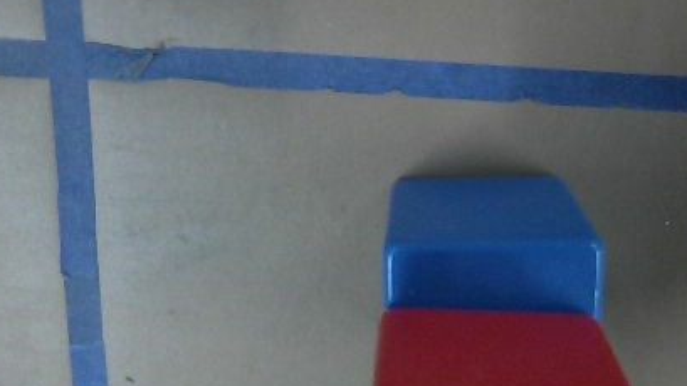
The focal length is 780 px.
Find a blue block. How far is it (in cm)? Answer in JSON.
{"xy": [474, 244], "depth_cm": 17.3}
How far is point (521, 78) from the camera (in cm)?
20.7
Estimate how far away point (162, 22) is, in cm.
20.1
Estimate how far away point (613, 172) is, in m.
0.216
